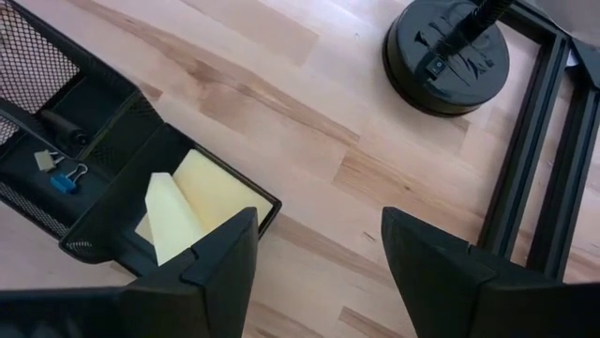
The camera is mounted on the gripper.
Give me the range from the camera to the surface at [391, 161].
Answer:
Around 295 mm.
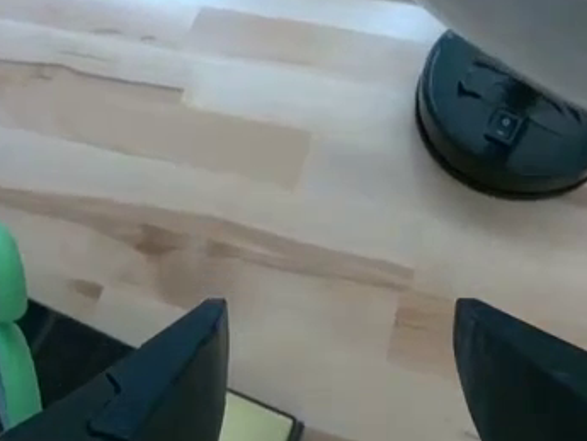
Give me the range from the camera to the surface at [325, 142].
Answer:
Around 362 mm.
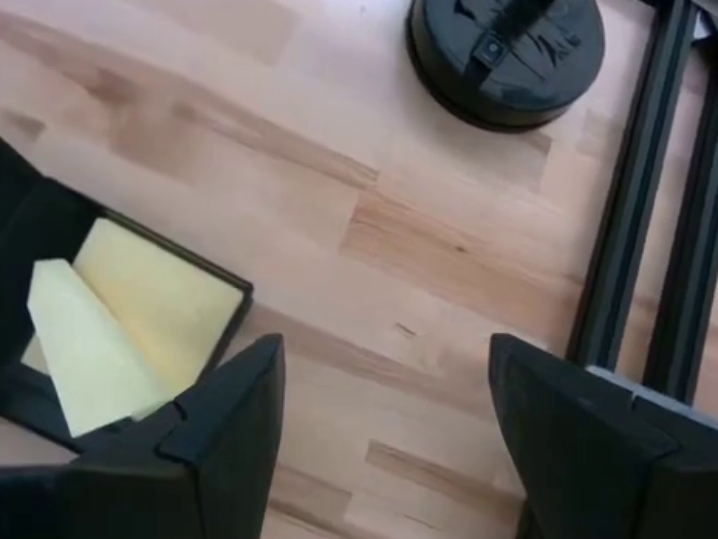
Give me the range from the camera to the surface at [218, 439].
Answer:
Around 63 mm.
